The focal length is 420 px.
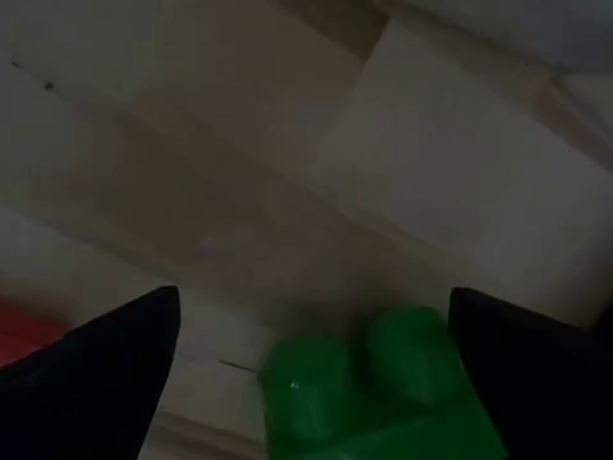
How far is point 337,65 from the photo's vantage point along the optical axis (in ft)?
0.342

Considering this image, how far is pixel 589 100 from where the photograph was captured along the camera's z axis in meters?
0.121

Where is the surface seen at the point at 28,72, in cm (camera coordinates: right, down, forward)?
(-6.3, -3.6, 9.0)

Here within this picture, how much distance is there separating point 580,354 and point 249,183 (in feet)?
0.255

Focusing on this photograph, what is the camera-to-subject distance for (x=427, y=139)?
11.5 cm

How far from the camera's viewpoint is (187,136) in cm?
10.1

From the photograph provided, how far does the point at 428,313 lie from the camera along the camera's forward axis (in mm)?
114

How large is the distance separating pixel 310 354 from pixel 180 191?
2.13 inches

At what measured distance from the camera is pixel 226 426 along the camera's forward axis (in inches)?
5.06

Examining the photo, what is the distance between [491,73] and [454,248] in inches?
1.92

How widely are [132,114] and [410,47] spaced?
7.1cm

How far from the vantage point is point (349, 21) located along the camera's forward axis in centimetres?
10.2

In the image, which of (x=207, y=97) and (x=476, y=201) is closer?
(x=207, y=97)

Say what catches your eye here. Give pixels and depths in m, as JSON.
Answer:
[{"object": "green brick", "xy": [370, 382], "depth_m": 0.111}]

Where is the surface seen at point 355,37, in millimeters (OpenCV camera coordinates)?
(12, -47, 103)

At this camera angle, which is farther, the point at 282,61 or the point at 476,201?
the point at 476,201

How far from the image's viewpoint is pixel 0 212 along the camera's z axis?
0.097 meters
